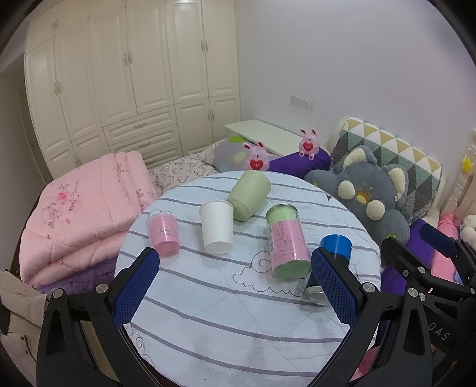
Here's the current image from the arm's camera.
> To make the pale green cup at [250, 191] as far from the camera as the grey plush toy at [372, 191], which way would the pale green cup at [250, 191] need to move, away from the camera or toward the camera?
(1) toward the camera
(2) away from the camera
(2)
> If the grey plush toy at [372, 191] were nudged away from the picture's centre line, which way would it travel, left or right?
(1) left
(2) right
(2)
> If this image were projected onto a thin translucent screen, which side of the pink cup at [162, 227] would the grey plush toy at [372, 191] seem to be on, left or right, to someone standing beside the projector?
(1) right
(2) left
(1)
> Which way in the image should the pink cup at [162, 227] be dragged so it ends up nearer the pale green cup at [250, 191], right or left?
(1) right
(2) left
(1)
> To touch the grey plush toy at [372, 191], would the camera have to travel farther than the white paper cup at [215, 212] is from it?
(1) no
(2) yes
(2)
